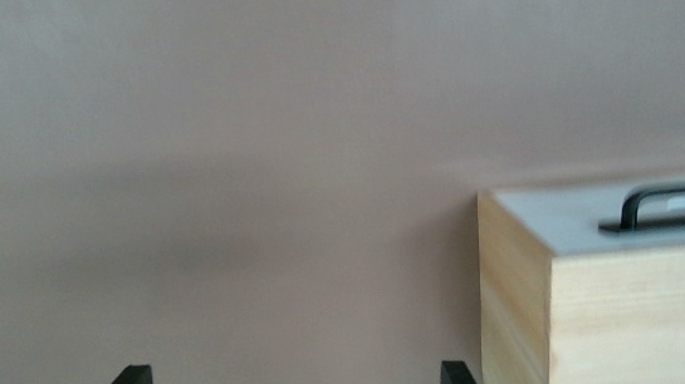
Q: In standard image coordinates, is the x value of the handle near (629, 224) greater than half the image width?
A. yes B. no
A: A. yes
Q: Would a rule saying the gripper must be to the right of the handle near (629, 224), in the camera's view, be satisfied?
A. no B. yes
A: A. no
